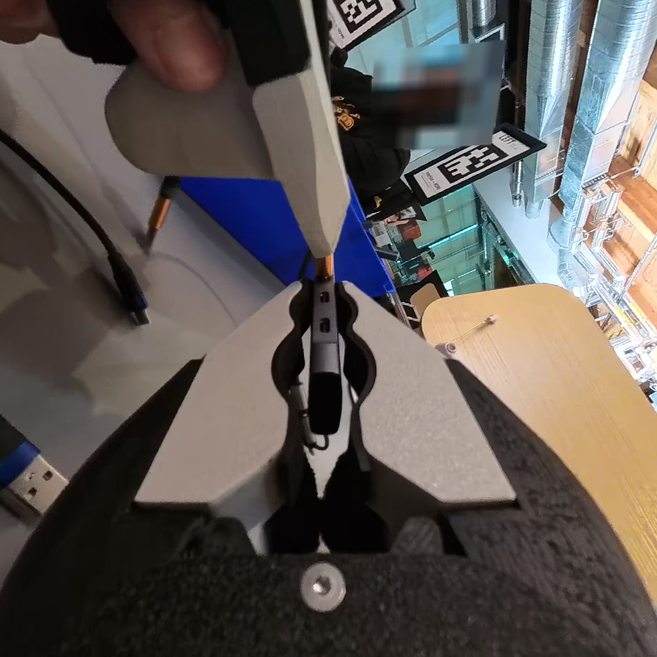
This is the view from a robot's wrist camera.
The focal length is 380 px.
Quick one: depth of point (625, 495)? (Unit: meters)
Approx. 0.379 m

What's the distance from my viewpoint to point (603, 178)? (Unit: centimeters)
Approx. 395.6 cm

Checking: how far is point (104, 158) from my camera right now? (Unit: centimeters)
Approx. 20.2 cm

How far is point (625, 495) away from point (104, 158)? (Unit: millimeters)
Approx. 522 mm

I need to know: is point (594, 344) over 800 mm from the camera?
Nope

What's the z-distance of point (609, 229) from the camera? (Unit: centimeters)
Approx. 452.2 cm

